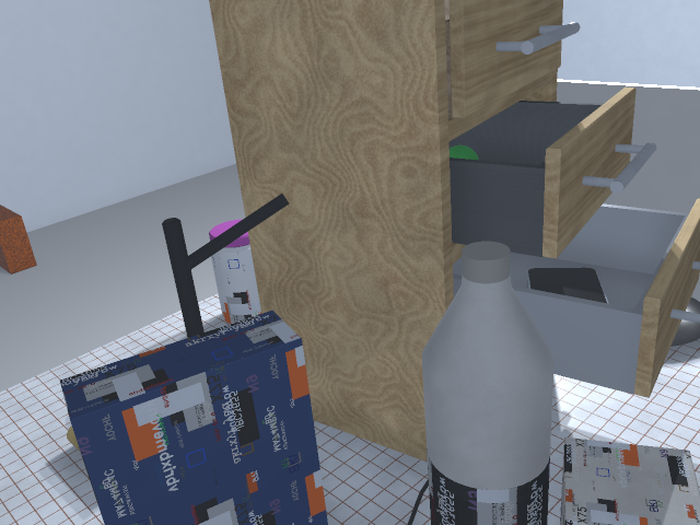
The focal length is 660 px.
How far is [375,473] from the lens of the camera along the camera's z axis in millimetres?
688

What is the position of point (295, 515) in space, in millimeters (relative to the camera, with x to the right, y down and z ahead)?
(-47, 219, 574)

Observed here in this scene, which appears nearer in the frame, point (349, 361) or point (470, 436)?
point (470, 436)

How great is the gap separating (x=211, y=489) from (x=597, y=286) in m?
0.450

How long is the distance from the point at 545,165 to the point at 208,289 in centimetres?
238.4

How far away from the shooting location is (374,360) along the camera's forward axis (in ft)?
2.229

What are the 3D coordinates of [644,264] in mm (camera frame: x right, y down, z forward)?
(332, 2, 745)

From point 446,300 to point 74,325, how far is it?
2317 mm

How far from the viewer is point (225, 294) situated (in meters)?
0.974

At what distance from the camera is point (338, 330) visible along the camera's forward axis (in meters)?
0.692

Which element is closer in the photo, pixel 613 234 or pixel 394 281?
pixel 394 281

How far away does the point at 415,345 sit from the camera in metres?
0.640

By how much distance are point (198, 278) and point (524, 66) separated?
7.922 feet

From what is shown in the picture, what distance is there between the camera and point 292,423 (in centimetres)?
53.9

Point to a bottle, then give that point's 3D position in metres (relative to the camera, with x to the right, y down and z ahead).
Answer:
(488, 401), at (0.086, 0.087, 0.414)

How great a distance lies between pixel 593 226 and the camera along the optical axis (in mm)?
762

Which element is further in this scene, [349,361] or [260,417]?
[349,361]

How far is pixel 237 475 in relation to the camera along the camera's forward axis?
1.736 ft
